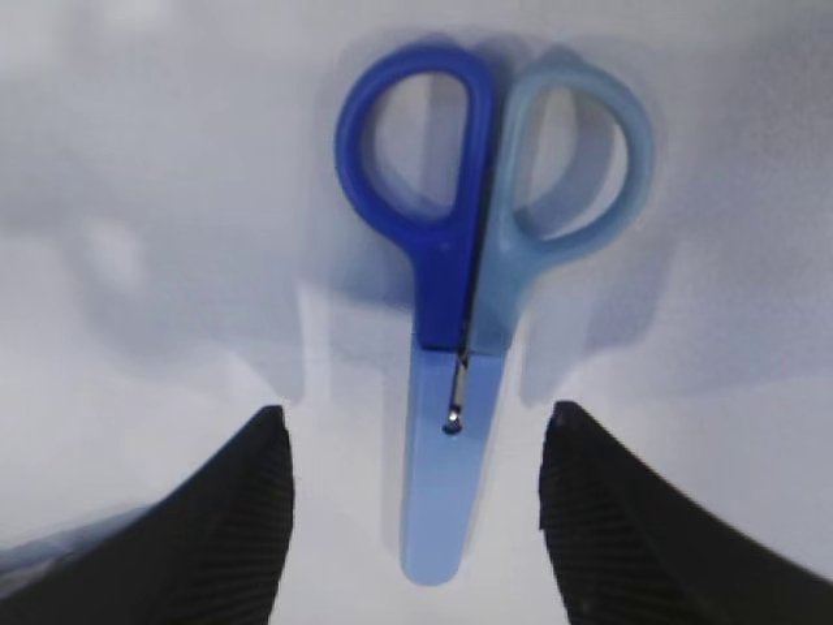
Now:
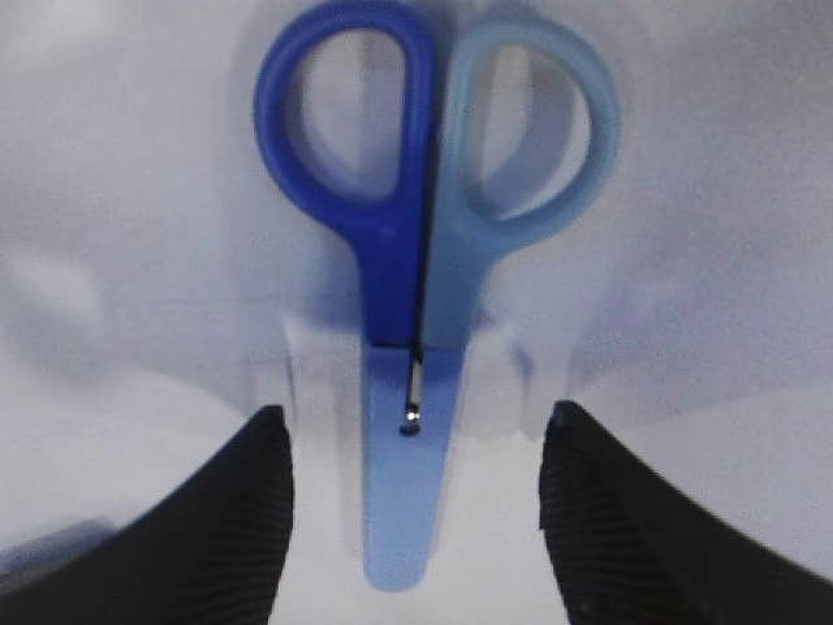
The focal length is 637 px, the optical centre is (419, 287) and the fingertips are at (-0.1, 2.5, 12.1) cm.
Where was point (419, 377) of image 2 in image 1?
[464, 380]
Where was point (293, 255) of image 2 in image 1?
[357, 264]
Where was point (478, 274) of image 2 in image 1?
[521, 288]
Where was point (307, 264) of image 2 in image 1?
[370, 272]
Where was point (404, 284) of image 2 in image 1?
[455, 293]
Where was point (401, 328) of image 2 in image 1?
[450, 334]
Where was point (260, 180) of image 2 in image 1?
[335, 199]
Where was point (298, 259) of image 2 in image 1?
[362, 266]
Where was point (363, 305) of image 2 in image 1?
[417, 312]
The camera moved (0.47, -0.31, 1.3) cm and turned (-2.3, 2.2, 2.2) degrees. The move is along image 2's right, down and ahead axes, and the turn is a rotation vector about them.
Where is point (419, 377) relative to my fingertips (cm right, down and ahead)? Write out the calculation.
Match in image 1: (464, 380)
Lens distortion: small
Without the rotation = (464, 380) rotated by (2.3, -2.2, -2.2) degrees = (442, 353)
Parallax in y = 353 - 377 = -24 px
Pixels from centre = 353 - 287 = 66 px
Depth = (focal length * move down - pixels from centre * move ahead) / parallax = (637 * (-0.31) - 66 * 1.3) / (-24) = (-197.47 - 85.8) / (-24) = -283.27 / (-24) = 11.8 cm
Right of the camera = (x - centre x) * depth / focal length = (419 - 419) * 11.8 / 637 = 0.0 cm
Down from the camera = (y - centre y) * depth / focal length = (377 - 287) * 11.8 / 637 = 1.7 cm
Offset = (right, down, depth) - fingertips = (0.0, 1.7, 11.8) - (-0.1, 2.5, 12.1) = (0.1, -0.8, -0.3) cm
Between the fingers? yes
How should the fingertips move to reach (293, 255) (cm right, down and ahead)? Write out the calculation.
Match in image 1: (357, 264)
Lens distortion: small
Without the rotation = (357, 264) rotated by (2.3, -2.2, -2.2) degrees = (331, 241)
Parallax in x = 331 - 293 = 38 px
Pixels from centre = 331 - 419 = -88 px
Depth = (focal length * move right - pixels from centre * move ahead) / parallax = (637 * 0.47 - (-88) * 1.3) / 38 = (299.39 - (-114.4)) / 38 = 413.79 / 38 = 10.9 cm
Right of the camera = (x - centre x) * depth / focal length = (293 - 419) * 10.9 / 637 = -2.2 cm
Down from the camera = (y - centre y) * depth / focal length = (255 - 287) * 10.9 / 637 = -0.5 cm
Offset = (right, down, depth) - fingertips = (-2.2, -0.5, 10.9) - (-0.1, 2.5, 12.1) = (-2.1, -3.0, -1.2) cm
Between the fingers? no
